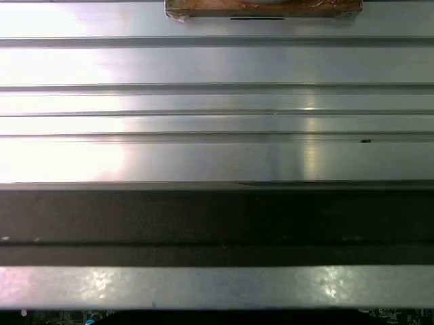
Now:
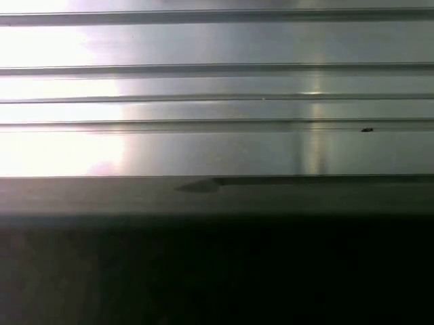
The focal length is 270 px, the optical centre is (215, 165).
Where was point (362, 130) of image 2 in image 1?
[361, 141]
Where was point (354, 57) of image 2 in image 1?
[353, 78]
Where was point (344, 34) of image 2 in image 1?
[345, 58]
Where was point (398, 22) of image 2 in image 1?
[390, 49]
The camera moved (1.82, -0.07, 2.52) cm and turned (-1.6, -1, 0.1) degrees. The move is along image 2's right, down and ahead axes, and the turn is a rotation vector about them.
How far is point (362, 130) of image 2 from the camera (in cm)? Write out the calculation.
Same point in image 1: (361, 141)
Lens distortion: small
Without the rotation = (361, 141) rotated by (1.6, 1, -0.1) degrees = (368, 133)
Parallax in x = 368 - 362 = 6 px, too small to triangulate
Depth by eye ≈ 20.7 cm
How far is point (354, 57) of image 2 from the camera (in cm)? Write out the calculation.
Same point in image 1: (353, 78)
Lens distortion: small
Without the rotation = (353, 78) rotated by (1.6, 1, -0.1) degrees = (360, 69)
Parallax in y = 69 - 57 = 12 px
Pixels from centre = 69 - 165 = -96 px
Depth = (focal length * move down - pixels from centre * move ahead) / parallax = (270 * (-0.07) - (-96) * 2.52) / 12 = (-18.9 - (-241.92)) / 12 = 223.02 / 12 = 18.6 cm
